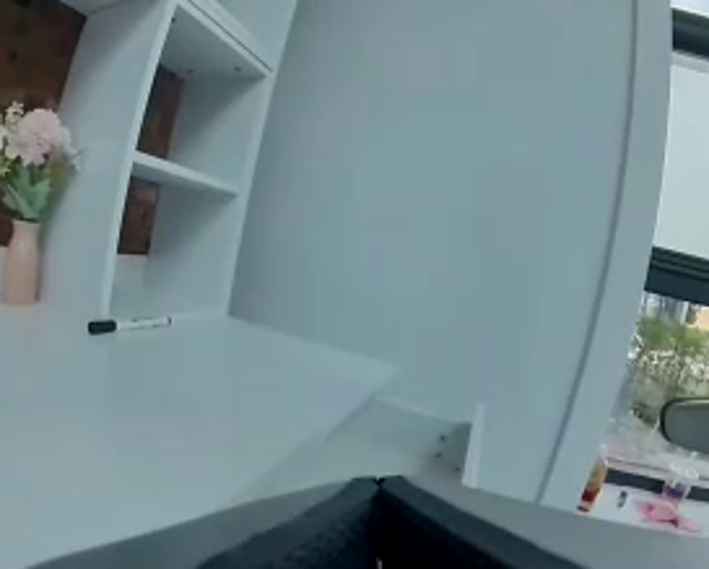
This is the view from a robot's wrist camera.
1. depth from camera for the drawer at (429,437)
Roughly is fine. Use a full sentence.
The drawer at (429,437) sits 605 millimetres from the camera.
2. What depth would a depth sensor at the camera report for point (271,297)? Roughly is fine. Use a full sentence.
From the lens, point (271,297) is about 1079 millimetres away.
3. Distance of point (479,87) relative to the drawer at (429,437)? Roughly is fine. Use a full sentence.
Taking depth into account, the drawer at (429,437) and point (479,87) are 822 millimetres apart.
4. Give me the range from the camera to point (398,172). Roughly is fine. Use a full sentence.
The z-distance from the camera to point (398,172) is 958 millimetres.
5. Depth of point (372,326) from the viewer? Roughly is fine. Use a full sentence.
The depth of point (372,326) is 984 millimetres.
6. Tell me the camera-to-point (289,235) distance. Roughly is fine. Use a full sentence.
Point (289,235) is at a depth of 1059 millimetres.
